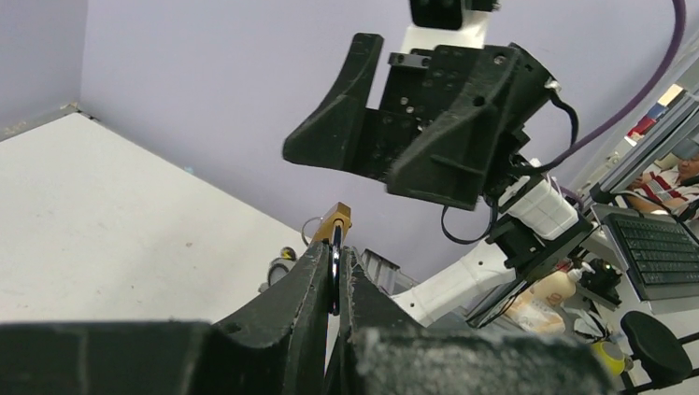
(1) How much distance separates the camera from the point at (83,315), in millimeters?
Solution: 560
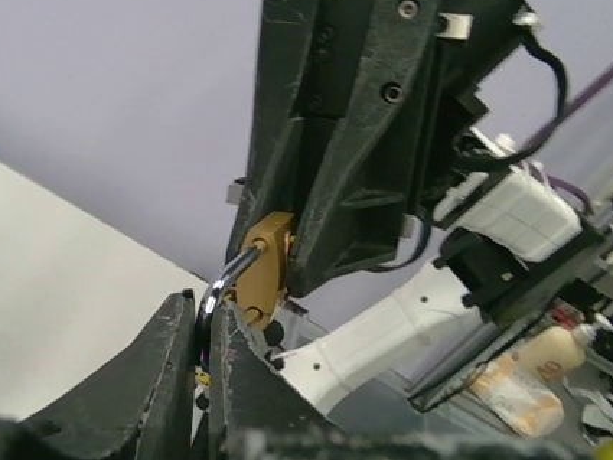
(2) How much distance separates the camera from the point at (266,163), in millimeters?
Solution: 207
